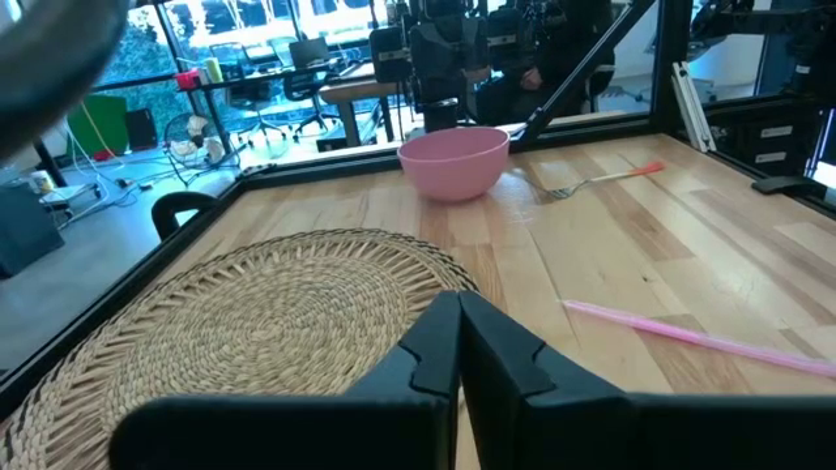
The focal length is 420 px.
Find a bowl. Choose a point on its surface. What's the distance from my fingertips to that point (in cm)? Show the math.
Where the fingertips would meet: at (460, 312), depth ≈ 11.0 cm
Bowl: at (453, 161), depth ≈ 51.3 cm
Forward = object depth - fingertip depth = 51.3 - 11.0 = 40.3 cm
Right of the fingertips ≈ 3.0 cm
Down from the fingertips ≈ -11.3 cm
Straight-line distance = √(forward² + right² + down²) = √(40.3² + 3.0² + (-11.3)²) = 42.0 cm
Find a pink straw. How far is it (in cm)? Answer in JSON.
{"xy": [814, 366], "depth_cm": 26.3}
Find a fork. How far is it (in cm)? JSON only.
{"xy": [564, 193], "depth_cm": 54.6}
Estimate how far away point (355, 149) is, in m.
0.87
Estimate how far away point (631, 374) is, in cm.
28.0
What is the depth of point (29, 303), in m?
2.35
